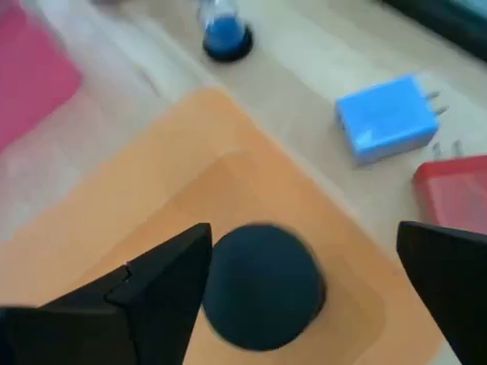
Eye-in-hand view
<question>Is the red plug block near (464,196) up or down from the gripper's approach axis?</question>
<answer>Down</answer>
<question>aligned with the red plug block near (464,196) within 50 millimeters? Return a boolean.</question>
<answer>False</answer>
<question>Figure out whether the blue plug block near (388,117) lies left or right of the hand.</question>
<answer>Right</answer>
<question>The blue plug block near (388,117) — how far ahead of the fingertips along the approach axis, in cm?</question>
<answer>12.3 centimeters</answer>
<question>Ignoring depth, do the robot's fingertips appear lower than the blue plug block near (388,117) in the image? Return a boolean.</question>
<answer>True</answer>
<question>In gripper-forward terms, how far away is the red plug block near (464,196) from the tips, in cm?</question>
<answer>8.2 centimeters</answer>
